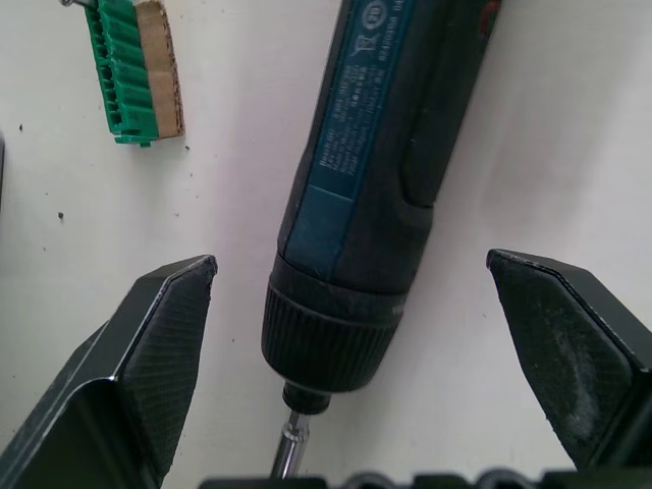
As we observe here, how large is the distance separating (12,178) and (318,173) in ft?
0.55

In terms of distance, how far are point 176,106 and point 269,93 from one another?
3.6 cm

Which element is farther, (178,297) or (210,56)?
(210,56)

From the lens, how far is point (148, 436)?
63 millimetres

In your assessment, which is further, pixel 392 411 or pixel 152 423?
pixel 392 411

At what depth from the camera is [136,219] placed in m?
0.16

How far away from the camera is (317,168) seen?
0.10 m

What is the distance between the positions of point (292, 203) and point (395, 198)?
0.03m

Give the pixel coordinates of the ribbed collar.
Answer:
(332, 331)

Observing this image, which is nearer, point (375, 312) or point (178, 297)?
point (178, 297)

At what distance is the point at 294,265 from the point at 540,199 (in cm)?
7.3

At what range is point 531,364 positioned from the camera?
0.08m

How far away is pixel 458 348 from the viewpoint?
0.12 metres

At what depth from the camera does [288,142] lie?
131mm

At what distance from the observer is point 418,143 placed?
3.62 inches

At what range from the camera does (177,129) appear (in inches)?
5.60

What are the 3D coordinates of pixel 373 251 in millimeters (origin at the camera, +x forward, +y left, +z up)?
(99, -11, -2)

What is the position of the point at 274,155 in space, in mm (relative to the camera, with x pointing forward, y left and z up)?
(134, 18, 30)
